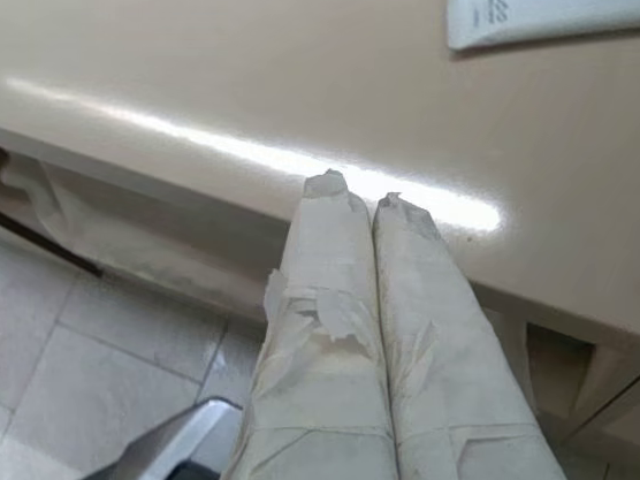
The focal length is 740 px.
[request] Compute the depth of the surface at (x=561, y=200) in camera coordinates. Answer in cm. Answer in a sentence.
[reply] The depth of the surface at (x=561, y=200) is 31.7 centimeters.
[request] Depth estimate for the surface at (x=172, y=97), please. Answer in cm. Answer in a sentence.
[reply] The depth of the surface at (x=172, y=97) is 38.6 centimeters.
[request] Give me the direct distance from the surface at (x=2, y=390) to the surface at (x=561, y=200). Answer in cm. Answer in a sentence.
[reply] A string stretched from the surface at (x=2, y=390) to the surface at (x=561, y=200) would measure 116.7 centimeters.
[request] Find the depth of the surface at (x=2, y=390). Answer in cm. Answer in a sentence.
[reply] The camera is separated from the surface at (x=2, y=390) by 125.2 centimeters.
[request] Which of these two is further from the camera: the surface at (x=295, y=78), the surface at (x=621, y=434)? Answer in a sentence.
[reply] When the surface at (x=295, y=78) and the surface at (x=621, y=434) are compared by camera distance, the farther is the surface at (x=621, y=434).
